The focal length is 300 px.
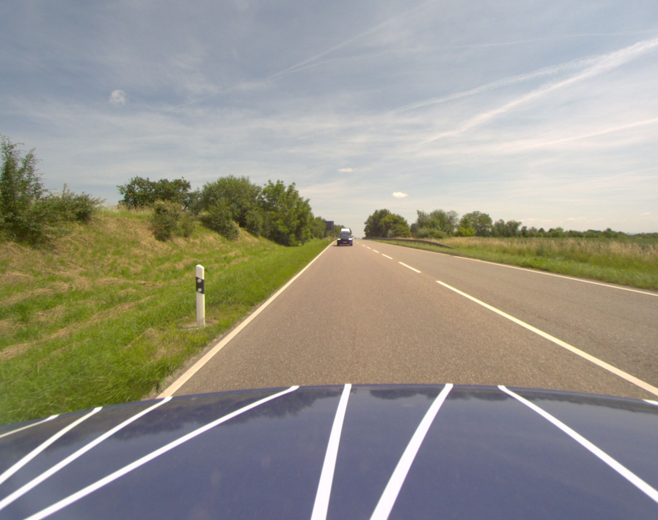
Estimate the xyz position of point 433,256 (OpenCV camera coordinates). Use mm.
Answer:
(6464, -241, 17955)

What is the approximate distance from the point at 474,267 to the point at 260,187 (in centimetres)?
2892

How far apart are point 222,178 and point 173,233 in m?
23.8

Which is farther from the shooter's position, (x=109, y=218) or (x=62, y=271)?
(x=109, y=218)

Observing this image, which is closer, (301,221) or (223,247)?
(223,247)

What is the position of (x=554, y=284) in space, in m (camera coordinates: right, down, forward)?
(6.32, 0.69, 8.03)

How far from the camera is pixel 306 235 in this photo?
35.3 m

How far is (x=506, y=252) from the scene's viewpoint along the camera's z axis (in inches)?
641

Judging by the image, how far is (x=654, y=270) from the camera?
8.36m

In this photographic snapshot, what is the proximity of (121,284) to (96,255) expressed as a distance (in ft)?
5.71

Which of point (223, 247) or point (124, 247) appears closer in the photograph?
point (124, 247)

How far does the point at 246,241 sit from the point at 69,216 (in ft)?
45.5

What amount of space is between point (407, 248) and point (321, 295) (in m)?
20.3

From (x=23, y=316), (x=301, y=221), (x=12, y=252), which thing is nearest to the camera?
(x=23, y=316)

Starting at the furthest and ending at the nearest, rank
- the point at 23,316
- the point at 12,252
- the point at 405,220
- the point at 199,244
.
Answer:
the point at 405,220, the point at 199,244, the point at 12,252, the point at 23,316

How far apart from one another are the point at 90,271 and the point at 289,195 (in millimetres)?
27200

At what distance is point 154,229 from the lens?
14341 millimetres

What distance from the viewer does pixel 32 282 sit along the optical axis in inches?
297

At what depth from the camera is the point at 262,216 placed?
3166 centimetres

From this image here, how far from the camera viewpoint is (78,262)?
9.41 metres

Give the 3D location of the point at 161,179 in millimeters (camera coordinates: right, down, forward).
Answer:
(-25932, -12736, 47570)

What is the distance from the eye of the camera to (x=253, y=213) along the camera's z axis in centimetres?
2987

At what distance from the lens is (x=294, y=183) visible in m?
34.9
